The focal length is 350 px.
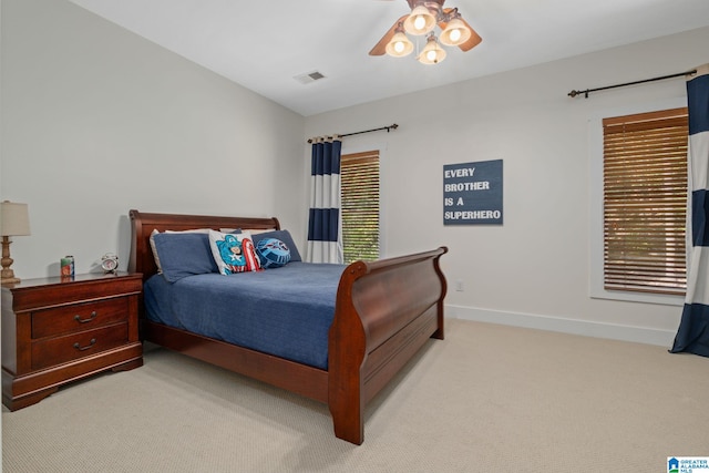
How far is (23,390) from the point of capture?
2.06 metres

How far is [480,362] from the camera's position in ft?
8.85

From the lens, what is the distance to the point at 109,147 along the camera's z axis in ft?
9.47

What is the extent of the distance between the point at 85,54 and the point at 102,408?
2.58 m

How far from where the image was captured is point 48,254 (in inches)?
99.8

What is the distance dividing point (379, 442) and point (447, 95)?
3599mm

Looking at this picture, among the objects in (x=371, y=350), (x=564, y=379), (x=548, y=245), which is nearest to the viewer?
(x=371, y=350)

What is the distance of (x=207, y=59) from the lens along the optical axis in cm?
346

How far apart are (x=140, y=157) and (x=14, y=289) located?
1469 millimetres

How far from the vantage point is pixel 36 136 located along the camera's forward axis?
249 centimetres

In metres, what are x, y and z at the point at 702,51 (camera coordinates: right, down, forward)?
(2.91, -1.55, 2.95)

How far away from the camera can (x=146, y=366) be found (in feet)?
8.71

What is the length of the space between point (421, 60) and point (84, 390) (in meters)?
3.21

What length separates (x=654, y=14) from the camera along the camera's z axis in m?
2.78

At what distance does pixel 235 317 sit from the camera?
2.24 m

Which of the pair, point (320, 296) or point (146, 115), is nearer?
point (320, 296)

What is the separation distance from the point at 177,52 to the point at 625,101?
4.17m

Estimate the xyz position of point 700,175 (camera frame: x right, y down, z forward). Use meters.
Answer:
(2.76, -0.49, 2.81)

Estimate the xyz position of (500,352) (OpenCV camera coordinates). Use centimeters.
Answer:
(120, 96, 290)

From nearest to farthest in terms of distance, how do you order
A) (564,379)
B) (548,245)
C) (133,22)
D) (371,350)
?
(371,350), (564,379), (133,22), (548,245)

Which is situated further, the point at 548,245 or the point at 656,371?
the point at 548,245

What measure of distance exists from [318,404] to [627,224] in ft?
10.2
